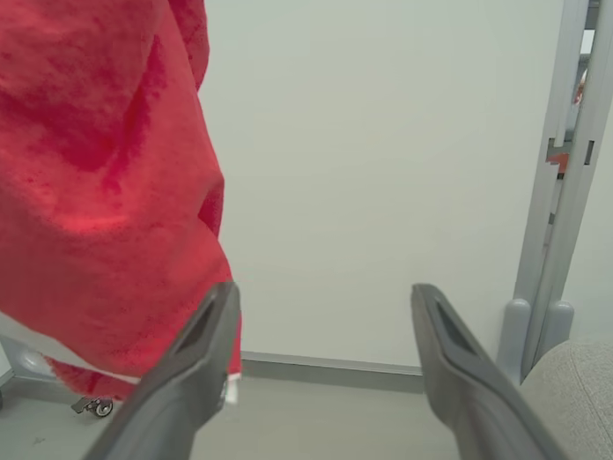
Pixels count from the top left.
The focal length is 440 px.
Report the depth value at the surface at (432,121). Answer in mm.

630 mm, roughly.

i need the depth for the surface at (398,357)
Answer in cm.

77.3 cm.

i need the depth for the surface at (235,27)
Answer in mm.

About 638 mm from the camera.

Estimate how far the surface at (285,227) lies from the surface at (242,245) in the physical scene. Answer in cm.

Approximately 8.7 cm.

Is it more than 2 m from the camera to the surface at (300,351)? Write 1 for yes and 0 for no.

0

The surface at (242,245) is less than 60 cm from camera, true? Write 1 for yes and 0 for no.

0

